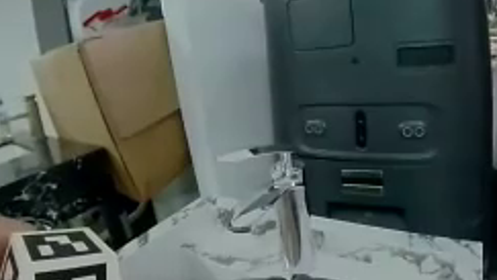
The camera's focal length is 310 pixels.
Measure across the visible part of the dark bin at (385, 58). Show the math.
True span: about 52.5 cm
Edge pixels: (268, 63), (489, 63)
Apparent span = 489 - 268 = 221 px
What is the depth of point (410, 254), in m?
0.354
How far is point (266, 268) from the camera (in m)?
0.406
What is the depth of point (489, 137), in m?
0.663
